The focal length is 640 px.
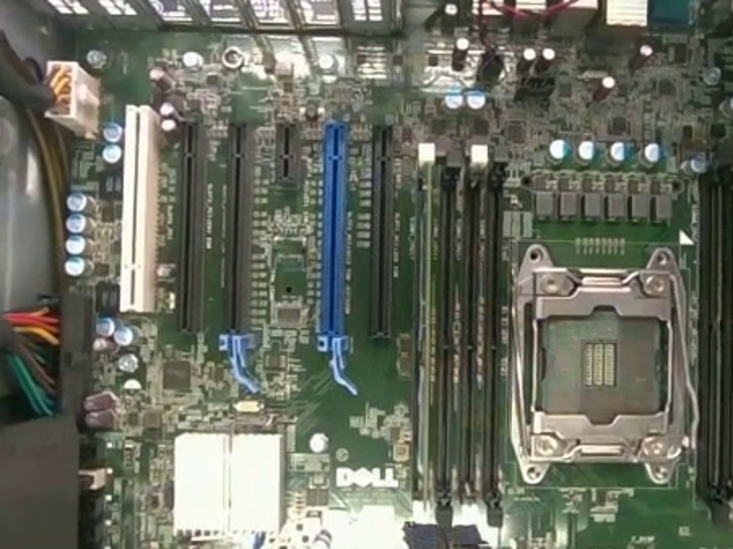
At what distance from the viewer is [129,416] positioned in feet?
0.929

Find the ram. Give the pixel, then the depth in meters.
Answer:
[426, 335], 0.278 meters

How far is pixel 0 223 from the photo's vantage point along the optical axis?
0.841 ft

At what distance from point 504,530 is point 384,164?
16.8 cm

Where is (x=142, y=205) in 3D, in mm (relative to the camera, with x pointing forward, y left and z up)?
(274, 93, 28)

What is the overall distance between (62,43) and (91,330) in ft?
0.415

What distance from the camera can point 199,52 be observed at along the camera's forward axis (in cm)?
29.4

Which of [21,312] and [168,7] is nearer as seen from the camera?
[21,312]

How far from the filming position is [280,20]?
0.283 m

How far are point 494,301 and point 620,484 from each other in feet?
0.323

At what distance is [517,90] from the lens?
27.9 centimetres

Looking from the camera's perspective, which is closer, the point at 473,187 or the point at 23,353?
the point at 23,353

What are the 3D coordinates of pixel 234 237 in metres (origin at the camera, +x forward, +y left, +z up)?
(0.277, 0.055, 0.015)

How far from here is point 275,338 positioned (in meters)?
0.282

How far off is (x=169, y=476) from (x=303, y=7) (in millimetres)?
207

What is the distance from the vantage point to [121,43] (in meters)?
0.295

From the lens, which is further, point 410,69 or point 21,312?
point 410,69

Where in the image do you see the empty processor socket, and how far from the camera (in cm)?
(600,348), 27.3 cm

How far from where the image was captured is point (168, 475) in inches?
11.03
